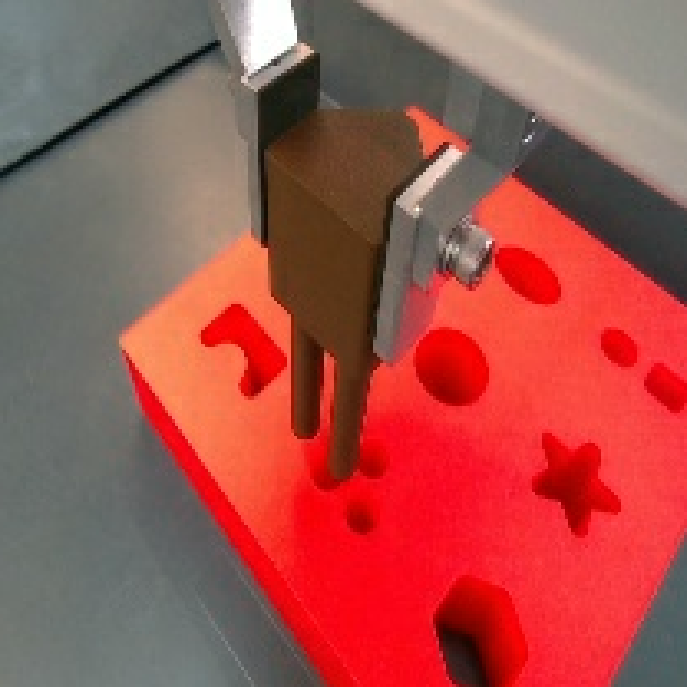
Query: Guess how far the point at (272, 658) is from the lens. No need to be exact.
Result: Roughly 23 cm.
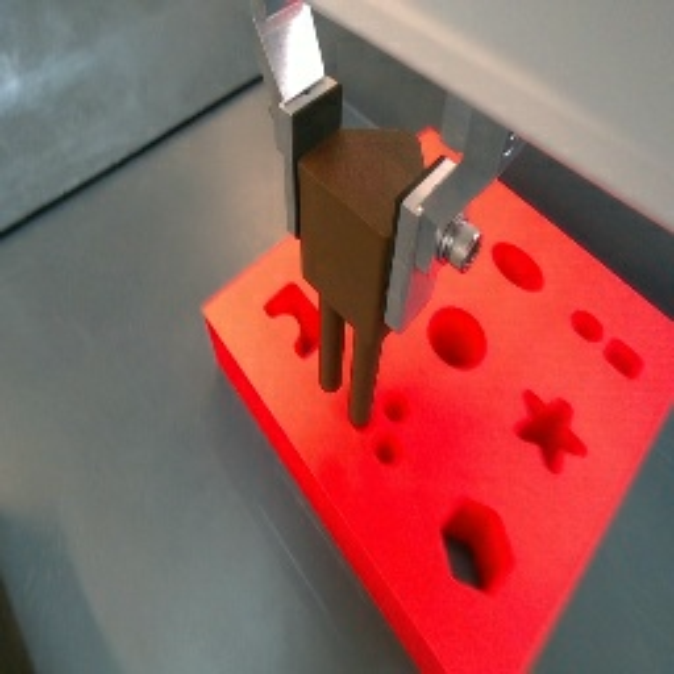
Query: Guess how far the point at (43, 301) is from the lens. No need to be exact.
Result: Roughly 33 cm.
